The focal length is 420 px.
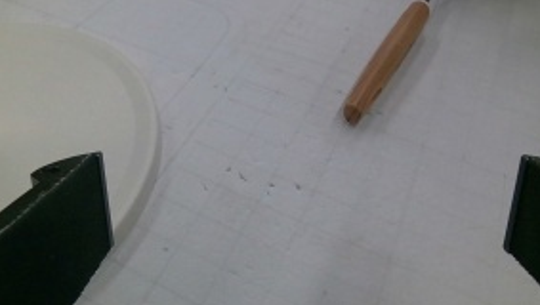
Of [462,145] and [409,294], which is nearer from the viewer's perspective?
[409,294]

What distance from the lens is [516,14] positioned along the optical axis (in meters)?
0.347

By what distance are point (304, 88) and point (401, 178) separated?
86mm

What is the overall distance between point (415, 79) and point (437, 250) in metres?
0.129

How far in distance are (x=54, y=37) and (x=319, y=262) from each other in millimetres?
224

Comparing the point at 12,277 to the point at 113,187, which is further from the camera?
the point at 113,187

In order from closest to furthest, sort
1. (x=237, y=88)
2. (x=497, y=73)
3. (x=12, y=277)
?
(x=12, y=277) → (x=237, y=88) → (x=497, y=73)

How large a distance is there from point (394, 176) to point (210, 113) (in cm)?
11.5

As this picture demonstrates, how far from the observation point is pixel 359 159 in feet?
0.789

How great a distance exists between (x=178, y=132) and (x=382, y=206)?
0.404 ft

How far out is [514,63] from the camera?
30.6 centimetres

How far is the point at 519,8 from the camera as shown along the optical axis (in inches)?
13.91

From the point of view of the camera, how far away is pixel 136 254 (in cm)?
19.7

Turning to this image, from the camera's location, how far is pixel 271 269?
19.7 cm

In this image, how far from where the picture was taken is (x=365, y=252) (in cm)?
20.5

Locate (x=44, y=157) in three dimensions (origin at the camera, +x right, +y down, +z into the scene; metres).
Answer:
(-0.118, 0.002, 0.215)

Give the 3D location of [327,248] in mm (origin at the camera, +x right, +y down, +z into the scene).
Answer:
(28, 48, 205)

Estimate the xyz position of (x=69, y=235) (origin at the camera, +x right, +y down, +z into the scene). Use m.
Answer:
(-0.037, 0.015, 0.076)

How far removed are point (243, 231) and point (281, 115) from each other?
83 mm

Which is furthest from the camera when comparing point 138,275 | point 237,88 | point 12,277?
point 237,88

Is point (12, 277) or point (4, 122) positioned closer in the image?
point (12, 277)

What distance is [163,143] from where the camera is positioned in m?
0.238

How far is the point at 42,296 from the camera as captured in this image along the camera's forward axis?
0.224ft
